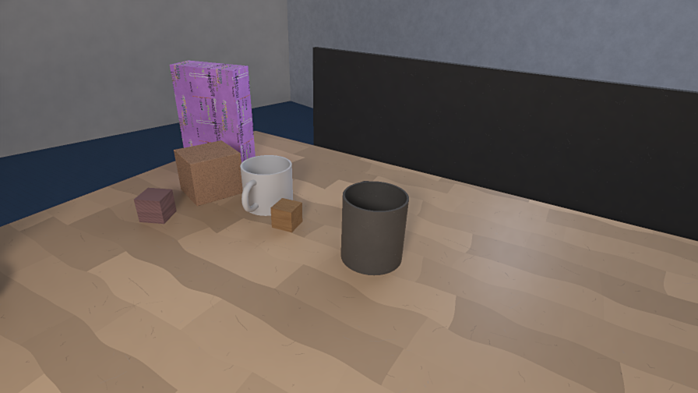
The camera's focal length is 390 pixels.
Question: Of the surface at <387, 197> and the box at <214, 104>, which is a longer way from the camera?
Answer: the box at <214, 104>

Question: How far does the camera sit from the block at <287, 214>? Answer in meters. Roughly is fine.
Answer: approx. 0.63 metres

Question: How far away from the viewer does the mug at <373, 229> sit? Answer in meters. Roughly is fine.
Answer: approx. 0.52 metres

